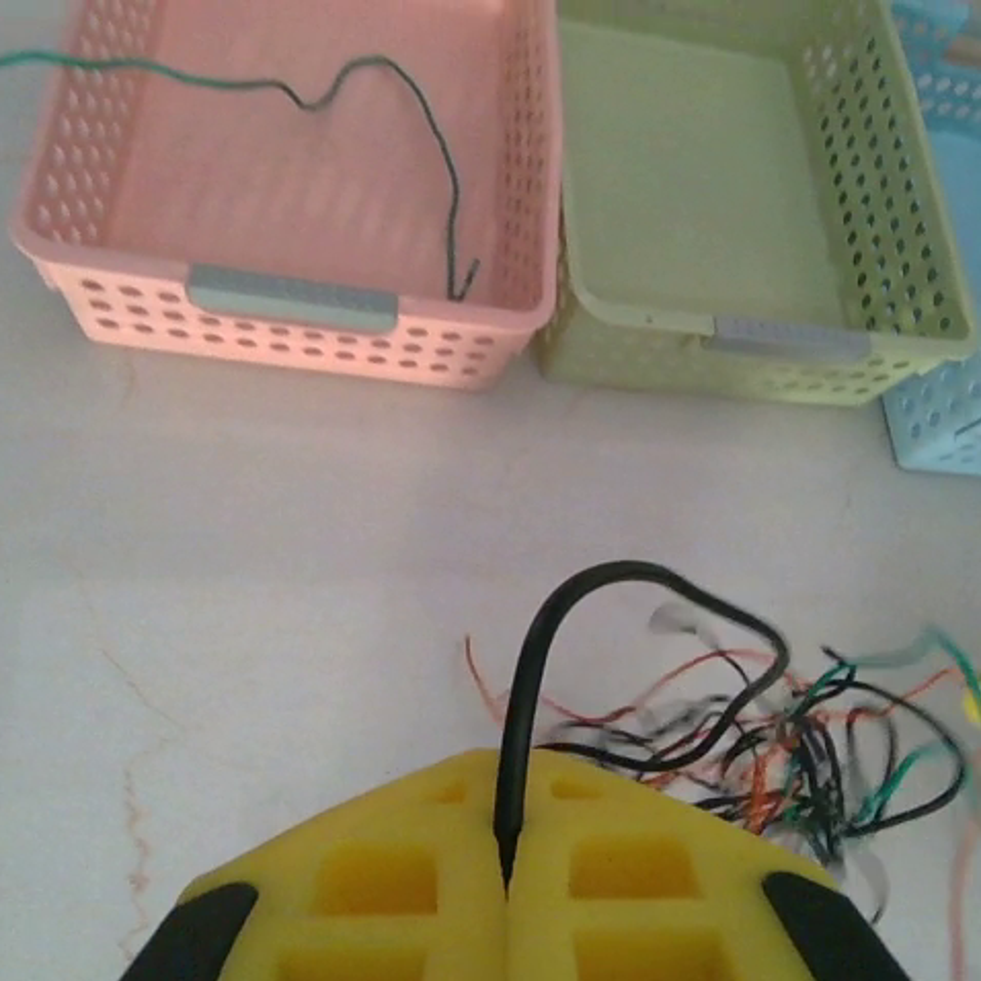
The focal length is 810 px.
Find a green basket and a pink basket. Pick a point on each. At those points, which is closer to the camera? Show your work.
Green basket: pixel (758, 241), depth: about 48.6 cm
Pink basket: pixel (247, 226), depth: about 40.5 cm
Depths: 40.5 < 48.6
Closer: pink basket
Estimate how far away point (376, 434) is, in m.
0.39
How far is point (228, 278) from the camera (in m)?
0.30
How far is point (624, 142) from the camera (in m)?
0.49
